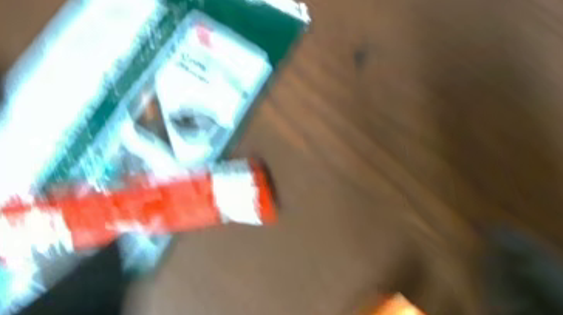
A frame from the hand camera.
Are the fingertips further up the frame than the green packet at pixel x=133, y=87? No.
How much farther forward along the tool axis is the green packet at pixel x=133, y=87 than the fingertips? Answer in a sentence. That'd be 21.4 cm.
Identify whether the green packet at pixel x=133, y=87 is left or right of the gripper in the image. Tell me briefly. Easy: left.
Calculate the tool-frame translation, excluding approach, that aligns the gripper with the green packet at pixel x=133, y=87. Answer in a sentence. You'd move 10.5 cm left and 6.0 cm down.
